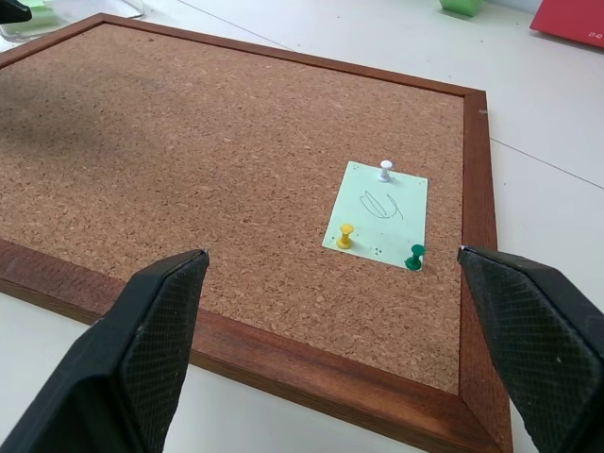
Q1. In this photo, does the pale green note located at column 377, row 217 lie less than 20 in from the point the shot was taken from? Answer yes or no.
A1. yes

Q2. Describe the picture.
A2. A wood-framed cork board lies on a white surface with a pale green note held by white, yellow and green push pins, while two dark gripper fingers show at the bottom.

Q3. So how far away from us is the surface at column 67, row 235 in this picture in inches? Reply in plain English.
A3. Roughly 7.0 in.

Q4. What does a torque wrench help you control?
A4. How tightly a bolt is turned

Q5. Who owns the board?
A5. I can't tell from the photo who owns the board.

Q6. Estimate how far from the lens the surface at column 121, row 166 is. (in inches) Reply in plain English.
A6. Close to 8.5 in.

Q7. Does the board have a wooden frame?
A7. Yes, the board has a brown wooden frame.

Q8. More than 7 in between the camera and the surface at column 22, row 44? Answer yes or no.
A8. yes

